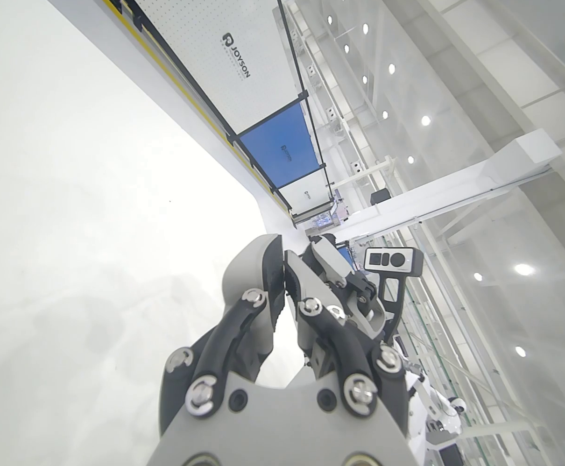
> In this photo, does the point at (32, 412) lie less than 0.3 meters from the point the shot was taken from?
yes
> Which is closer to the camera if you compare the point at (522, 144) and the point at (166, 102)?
the point at (166, 102)
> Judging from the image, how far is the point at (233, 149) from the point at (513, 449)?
6.23 meters
